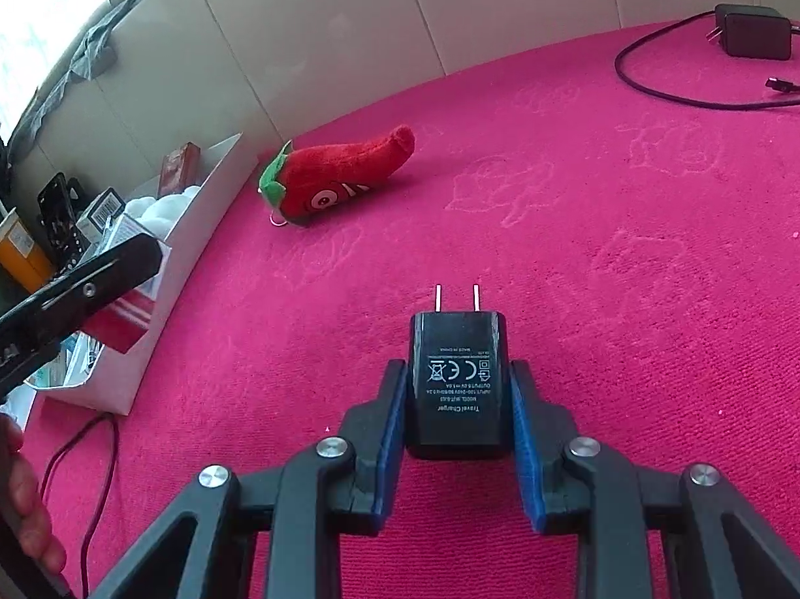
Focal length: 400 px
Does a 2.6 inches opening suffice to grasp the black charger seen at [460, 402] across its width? yes
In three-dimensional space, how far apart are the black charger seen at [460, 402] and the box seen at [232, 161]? 13.9 inches
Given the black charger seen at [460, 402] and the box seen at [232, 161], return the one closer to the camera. the black charger
